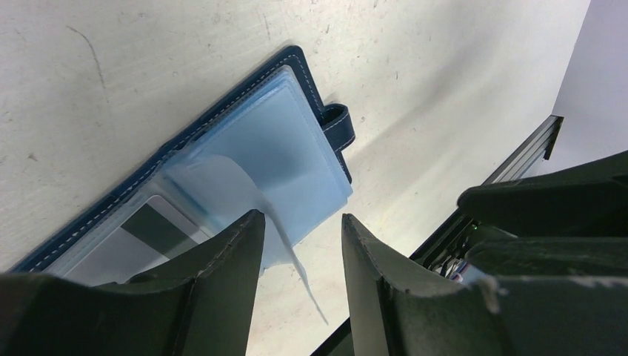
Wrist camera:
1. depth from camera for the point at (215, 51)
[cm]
12.9
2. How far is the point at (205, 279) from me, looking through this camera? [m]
0.073
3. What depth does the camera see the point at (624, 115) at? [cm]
48.4
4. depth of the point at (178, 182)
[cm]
13.5
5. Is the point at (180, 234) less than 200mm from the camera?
Yes
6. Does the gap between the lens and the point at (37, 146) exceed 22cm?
No
